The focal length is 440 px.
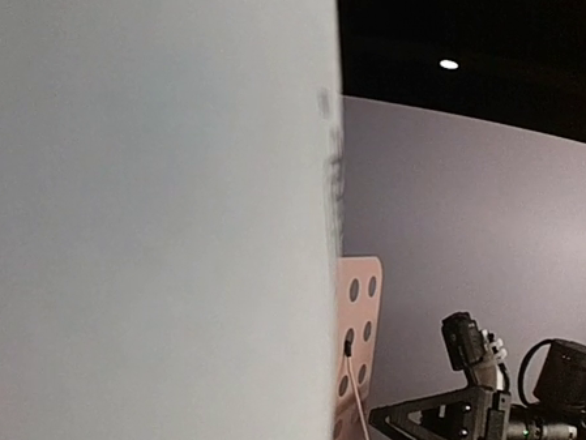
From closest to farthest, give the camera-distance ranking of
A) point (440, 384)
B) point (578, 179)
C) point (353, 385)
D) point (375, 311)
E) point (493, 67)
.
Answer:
point (353, 385)
point (375, 311)
point (578, 179)
point (440, 384)
point (493, 67)

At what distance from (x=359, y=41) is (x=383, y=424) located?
342.4 centimetres

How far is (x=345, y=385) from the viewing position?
0.354m

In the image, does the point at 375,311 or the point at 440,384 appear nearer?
the point at 375,311

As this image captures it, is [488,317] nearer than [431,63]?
Yes

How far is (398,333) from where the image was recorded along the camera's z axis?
2.475ft

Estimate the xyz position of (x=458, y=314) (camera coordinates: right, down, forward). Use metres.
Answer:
(0.160, 0.091, 0.399)

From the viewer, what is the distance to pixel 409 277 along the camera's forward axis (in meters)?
0.752

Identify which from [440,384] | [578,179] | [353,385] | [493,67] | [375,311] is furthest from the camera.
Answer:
[493,67]

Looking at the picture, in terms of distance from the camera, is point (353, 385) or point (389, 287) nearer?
point (353, 385)

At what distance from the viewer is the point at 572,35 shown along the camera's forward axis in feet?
7.033

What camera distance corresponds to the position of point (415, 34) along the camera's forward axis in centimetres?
292.2

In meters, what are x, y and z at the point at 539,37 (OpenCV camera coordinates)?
(1.569, -1.140, 2.318)

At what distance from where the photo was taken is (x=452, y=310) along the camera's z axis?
725 millimetres

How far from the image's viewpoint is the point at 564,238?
0.660 metres

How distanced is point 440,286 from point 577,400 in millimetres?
404

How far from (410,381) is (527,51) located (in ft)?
8.950

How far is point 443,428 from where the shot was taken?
34.8 cm

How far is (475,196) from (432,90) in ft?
9.161

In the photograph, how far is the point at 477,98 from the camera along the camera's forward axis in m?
3.116

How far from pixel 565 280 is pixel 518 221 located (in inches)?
5.34

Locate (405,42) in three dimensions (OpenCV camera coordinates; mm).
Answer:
(875, -1363, 3132)
